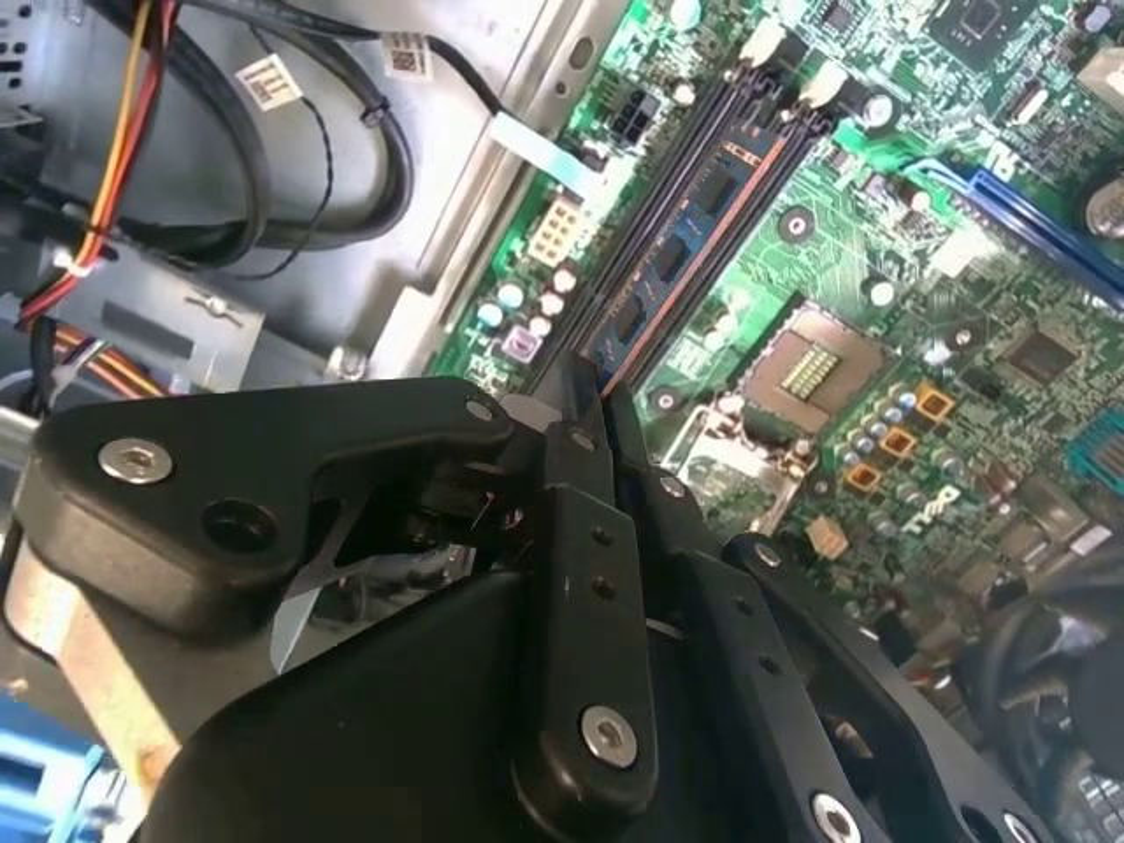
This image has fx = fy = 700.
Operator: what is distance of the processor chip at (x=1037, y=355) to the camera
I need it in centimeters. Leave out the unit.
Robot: 24.2
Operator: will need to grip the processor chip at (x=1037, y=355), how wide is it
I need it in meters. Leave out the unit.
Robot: 0.016
